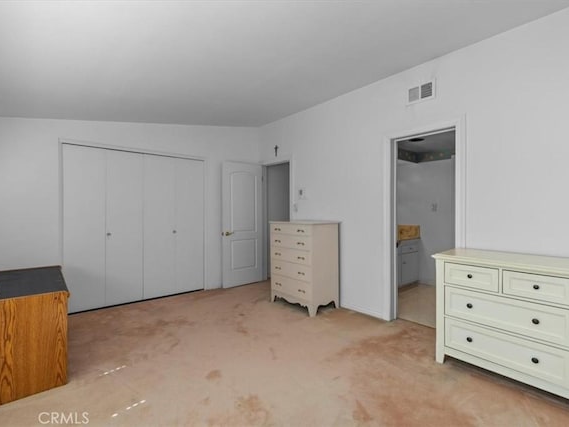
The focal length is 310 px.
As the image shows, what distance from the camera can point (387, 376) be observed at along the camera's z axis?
2149mm

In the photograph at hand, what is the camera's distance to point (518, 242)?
90.3 inches

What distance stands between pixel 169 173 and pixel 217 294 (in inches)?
72.0

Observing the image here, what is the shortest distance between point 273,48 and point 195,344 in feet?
8.47

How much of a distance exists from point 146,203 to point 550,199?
4208mm

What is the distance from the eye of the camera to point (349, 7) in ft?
6.34

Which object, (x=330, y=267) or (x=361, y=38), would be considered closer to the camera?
(x=361, y=38)

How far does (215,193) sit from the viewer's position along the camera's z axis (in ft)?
15.4

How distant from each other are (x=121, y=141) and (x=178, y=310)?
2.24m

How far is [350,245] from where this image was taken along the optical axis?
11.7ft

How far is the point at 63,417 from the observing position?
1.80 m

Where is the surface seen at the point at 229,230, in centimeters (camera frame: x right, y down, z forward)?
(-84, 26, 470)

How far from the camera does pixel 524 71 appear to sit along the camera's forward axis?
2.25 metres

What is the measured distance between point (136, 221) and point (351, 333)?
118 inches

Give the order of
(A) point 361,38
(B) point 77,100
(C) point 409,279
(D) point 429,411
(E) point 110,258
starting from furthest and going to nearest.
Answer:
1. (C) point 409,279
2. (E) point 110,258
3. (B) point 77,100
4. (A) point 361,38
5. (D) point 429,411

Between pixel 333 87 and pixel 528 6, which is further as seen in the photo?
pixel 333 87

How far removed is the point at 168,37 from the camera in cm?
212

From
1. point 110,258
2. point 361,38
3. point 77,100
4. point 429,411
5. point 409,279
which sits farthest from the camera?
point 409,279

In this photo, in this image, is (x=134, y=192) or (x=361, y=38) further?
(x=134, y=192)

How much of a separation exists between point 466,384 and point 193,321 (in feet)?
8.34

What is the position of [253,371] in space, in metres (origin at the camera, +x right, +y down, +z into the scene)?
(-0.23, 1.17, 2.26)

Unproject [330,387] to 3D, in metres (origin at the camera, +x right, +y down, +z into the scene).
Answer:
(0.31, 1.16, 2.04)

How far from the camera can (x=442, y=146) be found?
4.81 meters
